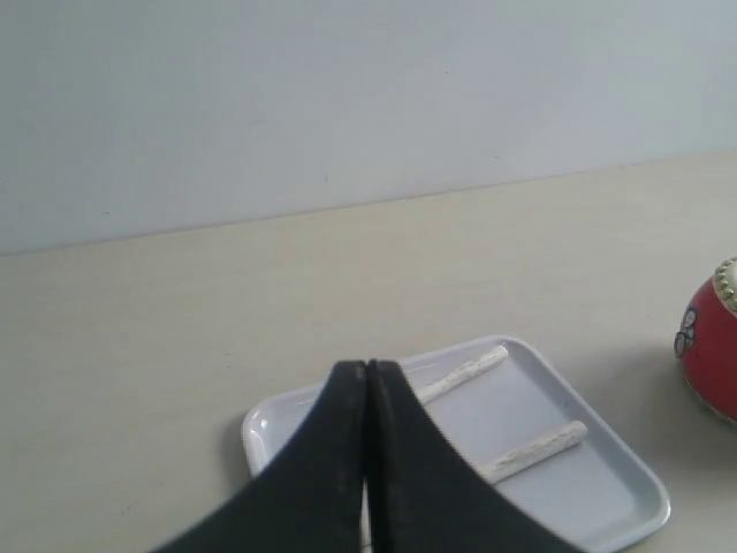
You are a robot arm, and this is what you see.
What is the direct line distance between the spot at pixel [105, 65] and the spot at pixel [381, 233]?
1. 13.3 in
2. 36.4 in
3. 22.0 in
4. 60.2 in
1. 13.3 in
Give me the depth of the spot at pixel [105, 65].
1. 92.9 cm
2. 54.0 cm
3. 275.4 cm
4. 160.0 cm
2. 54.0 cm
